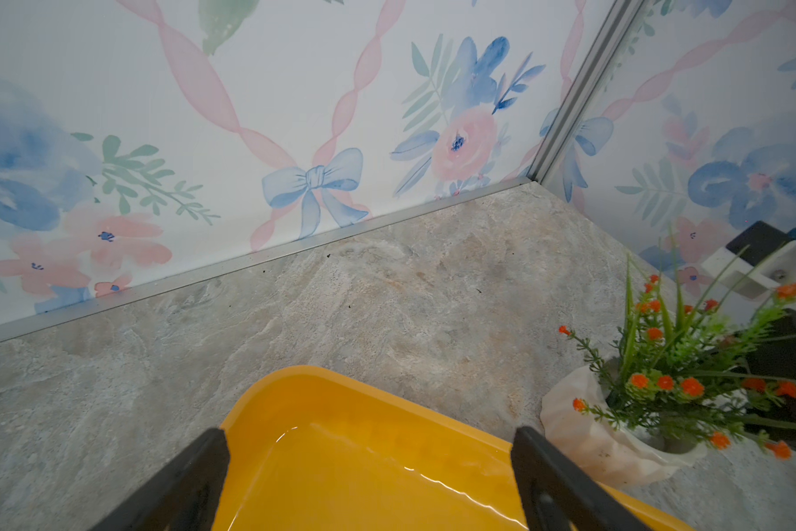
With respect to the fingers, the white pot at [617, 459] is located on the right.
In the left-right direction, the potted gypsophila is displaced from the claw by 18.8 cm to the right.
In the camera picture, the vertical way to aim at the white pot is down.
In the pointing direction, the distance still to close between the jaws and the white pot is 7.8 cm.
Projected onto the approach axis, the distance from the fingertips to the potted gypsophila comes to 8.2 cm.
